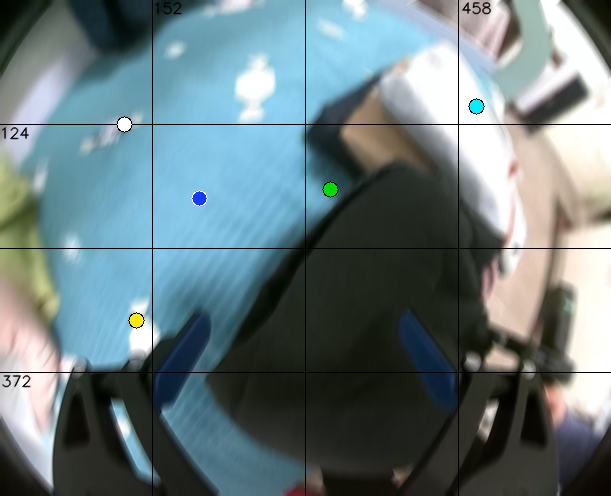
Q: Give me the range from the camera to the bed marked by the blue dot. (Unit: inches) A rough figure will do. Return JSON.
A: {"estimate_in": 13}
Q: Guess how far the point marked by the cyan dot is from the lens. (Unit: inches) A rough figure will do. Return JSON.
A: {"estimate_in": 8}
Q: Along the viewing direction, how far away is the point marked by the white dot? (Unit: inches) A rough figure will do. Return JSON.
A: {"estimate_in": 13}
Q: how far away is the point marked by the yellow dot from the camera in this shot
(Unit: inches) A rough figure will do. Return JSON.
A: {"estimate_in": 12}
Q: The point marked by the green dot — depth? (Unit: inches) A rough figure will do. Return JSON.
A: {"estimate_in": 14}
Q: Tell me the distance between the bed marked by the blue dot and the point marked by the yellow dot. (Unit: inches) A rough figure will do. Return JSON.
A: {"estimate_in": 9}
